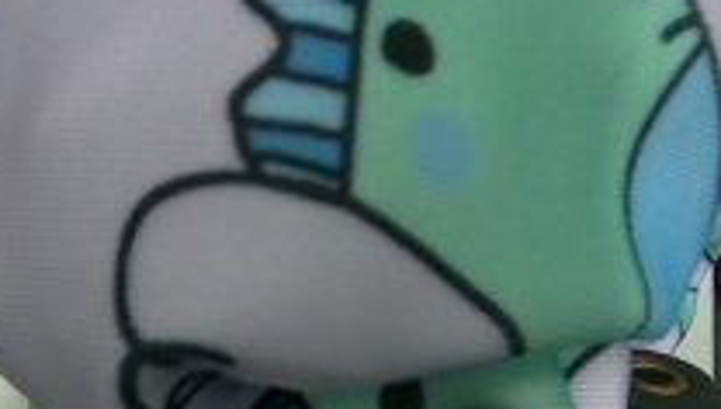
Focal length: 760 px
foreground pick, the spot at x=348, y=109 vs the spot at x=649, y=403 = spot at x=348, y=109
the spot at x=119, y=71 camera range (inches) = 2
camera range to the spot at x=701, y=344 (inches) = 13
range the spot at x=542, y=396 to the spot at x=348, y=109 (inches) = 1
